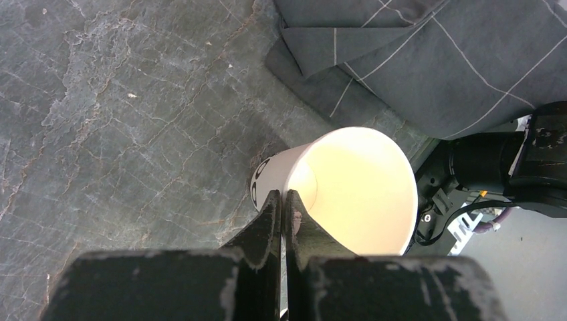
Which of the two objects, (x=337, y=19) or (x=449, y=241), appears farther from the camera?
(x=449, y=241)

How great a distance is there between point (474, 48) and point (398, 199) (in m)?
0.177

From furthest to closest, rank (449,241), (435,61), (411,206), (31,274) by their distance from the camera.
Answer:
(449,241) > (435,61) > (31,274) > (411,206)

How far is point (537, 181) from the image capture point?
223 millimetres

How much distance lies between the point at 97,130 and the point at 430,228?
33.0cm

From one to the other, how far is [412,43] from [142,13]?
219 mm

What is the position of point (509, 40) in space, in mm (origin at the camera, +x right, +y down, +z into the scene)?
(200, -109, 259)

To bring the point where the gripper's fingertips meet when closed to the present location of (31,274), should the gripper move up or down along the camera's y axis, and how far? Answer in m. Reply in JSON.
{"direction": "down", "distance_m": 0.060}

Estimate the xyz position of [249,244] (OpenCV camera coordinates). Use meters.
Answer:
(-0.011, 0.024, 0.083)

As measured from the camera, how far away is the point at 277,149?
260 millimetres

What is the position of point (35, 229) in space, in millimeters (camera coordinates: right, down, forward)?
(-176, 48, 200)

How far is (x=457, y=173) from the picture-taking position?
0.310 m

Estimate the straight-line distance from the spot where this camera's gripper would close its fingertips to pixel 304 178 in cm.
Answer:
10.1

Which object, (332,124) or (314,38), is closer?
(314,38)

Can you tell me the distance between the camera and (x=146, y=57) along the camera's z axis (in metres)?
0.219

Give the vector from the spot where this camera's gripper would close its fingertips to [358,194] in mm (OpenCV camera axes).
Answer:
(53, 5, 58)

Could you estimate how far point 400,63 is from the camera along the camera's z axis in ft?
0.805

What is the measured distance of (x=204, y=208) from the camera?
23.9 cm

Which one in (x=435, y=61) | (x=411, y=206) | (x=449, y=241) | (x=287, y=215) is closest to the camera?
(x=287, y=215)

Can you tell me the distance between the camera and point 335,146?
0.196 meters

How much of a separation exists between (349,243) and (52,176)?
21.4cm

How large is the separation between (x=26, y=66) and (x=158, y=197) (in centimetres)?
12.4

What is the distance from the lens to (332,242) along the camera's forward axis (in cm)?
8.4

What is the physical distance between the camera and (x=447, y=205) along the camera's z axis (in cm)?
32.3

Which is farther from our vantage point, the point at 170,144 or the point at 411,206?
the point at 170,144

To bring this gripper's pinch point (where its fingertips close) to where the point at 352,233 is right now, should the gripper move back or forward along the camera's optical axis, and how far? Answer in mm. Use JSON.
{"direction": "forward", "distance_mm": 53}

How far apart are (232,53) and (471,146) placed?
0.251 meters
